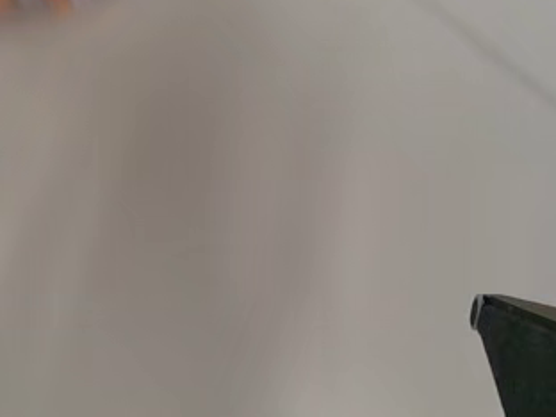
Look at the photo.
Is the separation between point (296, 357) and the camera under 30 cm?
Yes
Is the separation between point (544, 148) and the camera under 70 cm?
Yes
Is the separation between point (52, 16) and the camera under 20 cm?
No
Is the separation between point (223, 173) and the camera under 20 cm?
No
